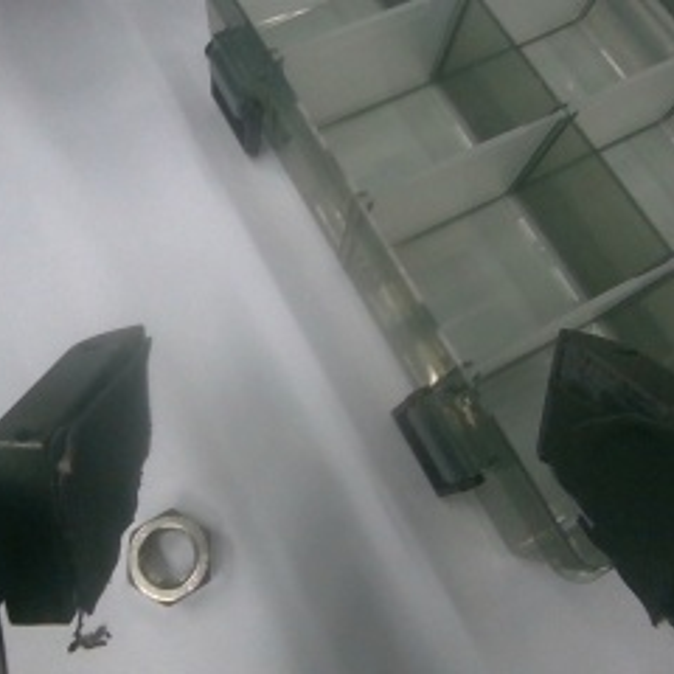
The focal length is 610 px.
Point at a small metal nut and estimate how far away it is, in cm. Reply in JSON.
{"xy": [169, 591], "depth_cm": 15.0}
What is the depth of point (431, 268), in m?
0.189
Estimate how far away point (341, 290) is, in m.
0.187
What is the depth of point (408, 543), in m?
0.166
